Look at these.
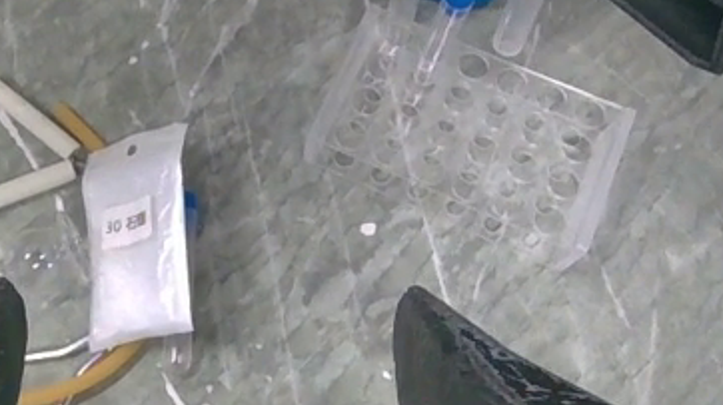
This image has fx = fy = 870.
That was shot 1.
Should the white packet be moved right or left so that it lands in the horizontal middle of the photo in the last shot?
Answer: Right.
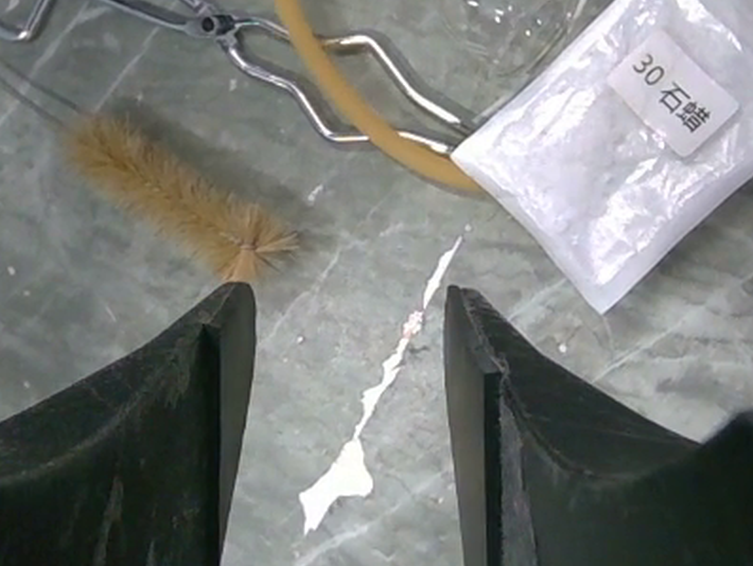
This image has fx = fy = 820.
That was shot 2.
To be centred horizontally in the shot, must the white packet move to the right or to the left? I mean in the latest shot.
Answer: Left.
